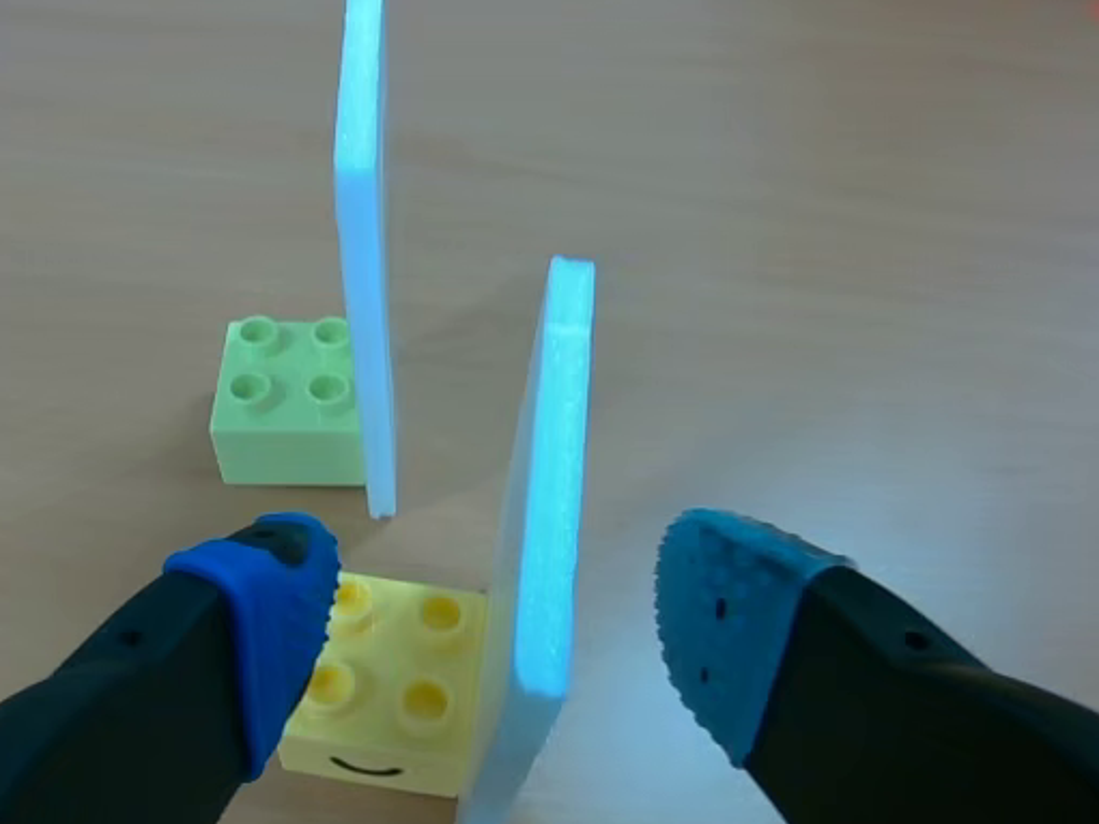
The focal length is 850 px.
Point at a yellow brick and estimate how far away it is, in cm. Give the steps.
Location: (388, 711)
Edge pixels: (369, 784), (401, 582)
Span in pixels = sqrt((401 - 369)^2 + (784 - 582)^2) = 205 px
Actual span ≈ 3.5 cm
Depth = focal length * actual span / span in pixels = 850 * 3.5 / 205 = 14.5 cm
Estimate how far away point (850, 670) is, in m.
0.095
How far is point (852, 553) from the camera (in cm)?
18.7
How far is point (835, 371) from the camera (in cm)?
21.9
